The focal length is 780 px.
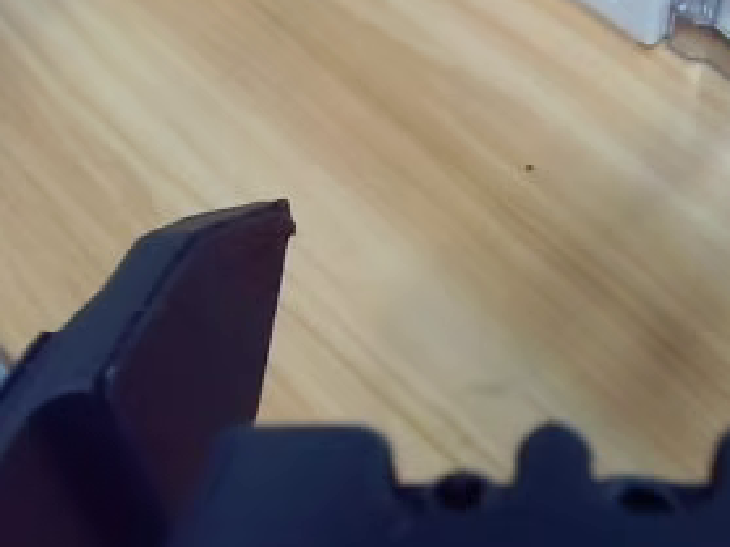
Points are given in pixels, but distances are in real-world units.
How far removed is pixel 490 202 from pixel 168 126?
14.6 cm

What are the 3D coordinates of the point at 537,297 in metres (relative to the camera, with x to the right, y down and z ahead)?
(0.065, 0.009, 0.294)

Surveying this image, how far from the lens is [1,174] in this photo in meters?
0.378

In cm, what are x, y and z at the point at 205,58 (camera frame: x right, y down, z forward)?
(-6.9, -9.6, 37.0)

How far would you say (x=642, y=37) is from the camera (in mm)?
307

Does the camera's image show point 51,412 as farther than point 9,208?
No

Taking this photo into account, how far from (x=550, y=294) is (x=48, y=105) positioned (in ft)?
0.789

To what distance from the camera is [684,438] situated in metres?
0.263

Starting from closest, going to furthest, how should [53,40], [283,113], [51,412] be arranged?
[51,412] → [283,113] → [53,40]

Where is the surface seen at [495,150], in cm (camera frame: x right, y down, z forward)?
(5.3, -5.1, 31.7)

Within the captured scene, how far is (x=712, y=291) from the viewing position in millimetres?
275

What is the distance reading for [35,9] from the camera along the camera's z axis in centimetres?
40.4

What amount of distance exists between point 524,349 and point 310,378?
8.2 centimetres

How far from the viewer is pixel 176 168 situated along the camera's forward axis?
355 millimetres

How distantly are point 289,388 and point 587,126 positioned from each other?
0.157m

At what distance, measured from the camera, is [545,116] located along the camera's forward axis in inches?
12.44

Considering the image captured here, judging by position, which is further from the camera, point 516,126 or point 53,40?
point 53,40

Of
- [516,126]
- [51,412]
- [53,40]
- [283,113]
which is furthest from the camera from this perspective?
[53,40]

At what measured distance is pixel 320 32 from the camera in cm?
35.8

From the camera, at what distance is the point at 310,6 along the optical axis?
1.194 ft

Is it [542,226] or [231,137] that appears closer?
[542,226]

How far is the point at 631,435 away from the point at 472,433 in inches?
2.29

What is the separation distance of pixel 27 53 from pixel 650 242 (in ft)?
0.968
